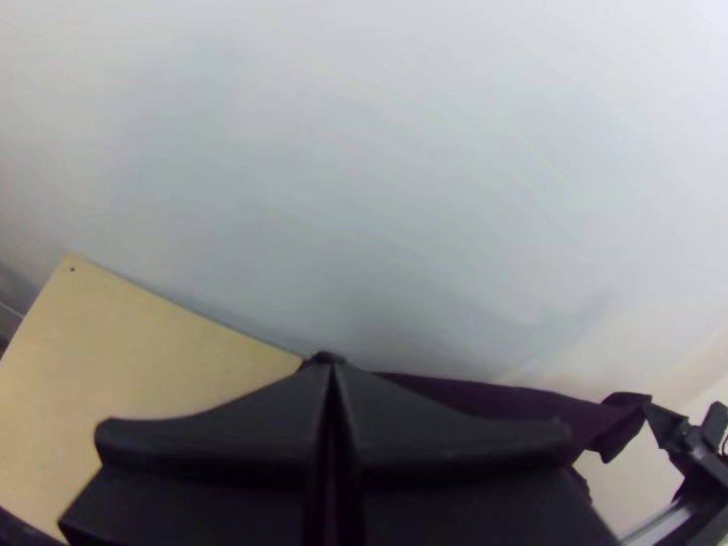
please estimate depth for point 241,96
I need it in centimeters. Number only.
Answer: 28.4
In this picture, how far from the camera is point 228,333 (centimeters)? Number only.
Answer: 49.2
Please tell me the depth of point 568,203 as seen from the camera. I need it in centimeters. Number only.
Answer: 37.4
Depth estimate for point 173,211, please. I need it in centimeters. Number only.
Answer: 37.0
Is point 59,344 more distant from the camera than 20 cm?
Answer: yes
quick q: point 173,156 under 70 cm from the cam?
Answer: yes
